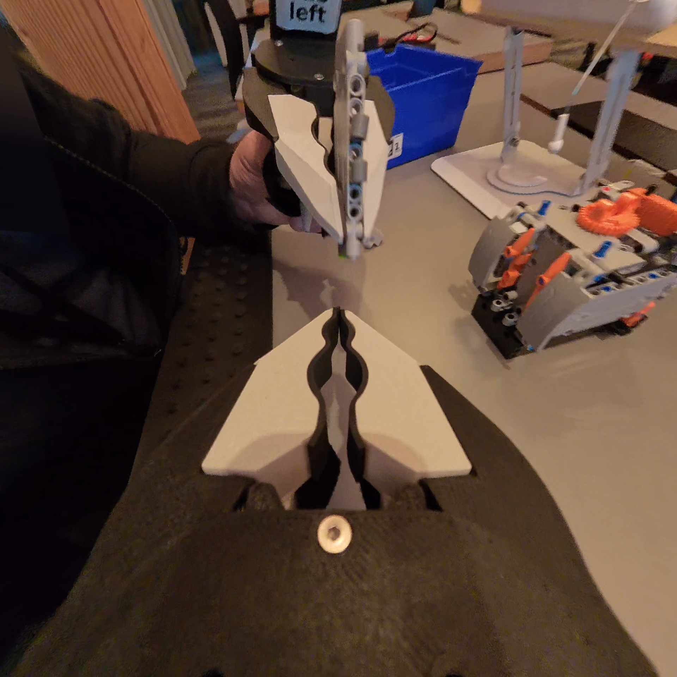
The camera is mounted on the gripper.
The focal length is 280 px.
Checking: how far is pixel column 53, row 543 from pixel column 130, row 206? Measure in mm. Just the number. 271
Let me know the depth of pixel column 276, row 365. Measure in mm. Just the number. 94
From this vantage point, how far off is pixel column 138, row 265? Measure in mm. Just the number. 297
